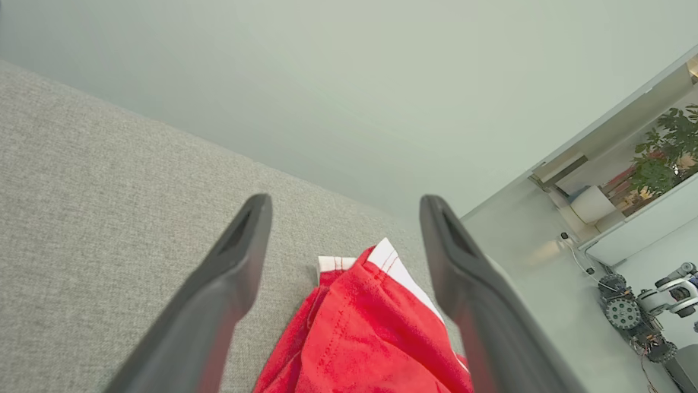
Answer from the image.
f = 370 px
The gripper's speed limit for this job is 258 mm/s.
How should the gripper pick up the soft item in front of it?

Pinch a raised fold gently.

Give me the range from the camera to the spot at pixel (x=15, y=181). No need to be exact. Spell it out.

one hundred sixty-three millimetres

Tell me how far into the scene the spot at pixel (x=358, y=106) sits, measured from the camera. No need to be exact. Spell it out.

six hundred two millimetres

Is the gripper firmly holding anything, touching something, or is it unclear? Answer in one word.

Unclear

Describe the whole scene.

Two dark gripper fingers reach over a crumpled red fabric item with white edging, lying on a grey woven-looking surface beside a pale wall. On the right, a pale floor leads to a leafy plant in the background, with some robotic-looking equipment nearby. The view is tilted.

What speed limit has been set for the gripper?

The gripper's speed limit is 258 mm/s.

Say the depth of the spot at pixel (x=591, y=8). No need to be exact. Spell it out.

five hundred sixty-five millimetres

Which of these is closer to the viewer: the spot seen at (x=371, y=366) or the spot at pixel (x=369, y=125)?

the spot seen at (x=371, y=366)

